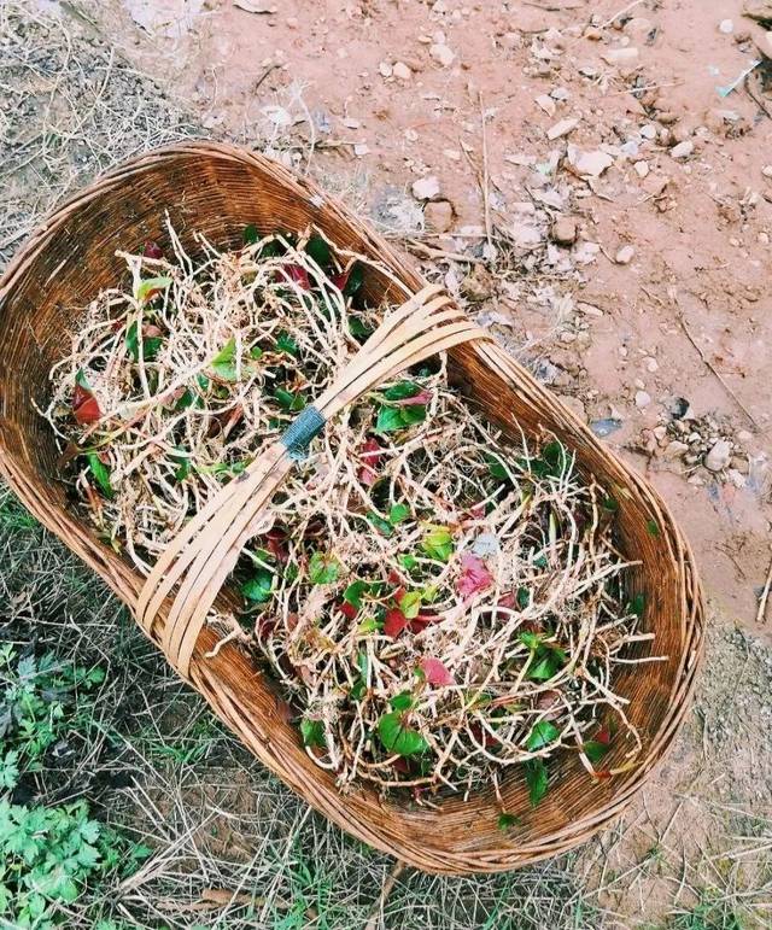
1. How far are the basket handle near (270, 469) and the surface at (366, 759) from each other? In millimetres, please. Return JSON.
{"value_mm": 211}
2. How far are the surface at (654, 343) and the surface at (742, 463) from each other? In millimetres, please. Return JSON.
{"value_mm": 117}
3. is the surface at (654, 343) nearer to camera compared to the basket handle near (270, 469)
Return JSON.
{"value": false}
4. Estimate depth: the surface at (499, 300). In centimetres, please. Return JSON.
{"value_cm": 109.0}
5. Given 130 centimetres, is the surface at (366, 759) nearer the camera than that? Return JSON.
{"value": true}
